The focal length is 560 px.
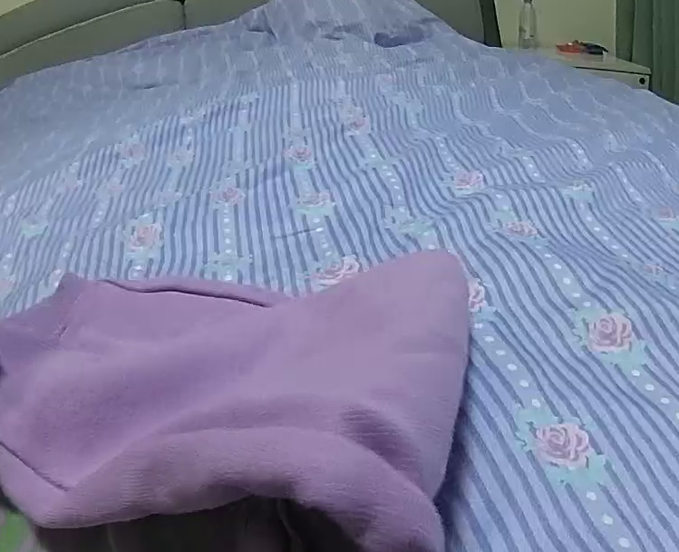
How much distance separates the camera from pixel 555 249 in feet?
0.872

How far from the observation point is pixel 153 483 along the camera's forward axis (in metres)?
0.122

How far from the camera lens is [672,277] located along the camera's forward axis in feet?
0.785

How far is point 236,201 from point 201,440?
0.821 ft

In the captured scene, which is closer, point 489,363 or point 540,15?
point 489,363

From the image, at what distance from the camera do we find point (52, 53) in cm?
155.3

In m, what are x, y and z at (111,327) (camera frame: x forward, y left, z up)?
(0.242, 0.104, -0.019)

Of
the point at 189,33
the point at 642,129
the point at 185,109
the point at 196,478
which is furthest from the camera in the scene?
the point at 189,33

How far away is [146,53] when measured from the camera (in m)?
1.368

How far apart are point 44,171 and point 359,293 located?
48.6 centimetres

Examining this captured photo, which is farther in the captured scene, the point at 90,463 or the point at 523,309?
the point at 523,309

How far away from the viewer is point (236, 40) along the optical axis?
129.2 cm

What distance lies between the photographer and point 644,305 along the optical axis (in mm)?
221

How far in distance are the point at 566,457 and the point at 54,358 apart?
17.3 cm

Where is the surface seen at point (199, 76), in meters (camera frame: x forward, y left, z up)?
(1.041, 0.272, 0.406)

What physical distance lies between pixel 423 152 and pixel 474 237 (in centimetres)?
14.1

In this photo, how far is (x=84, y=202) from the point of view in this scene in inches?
16.20
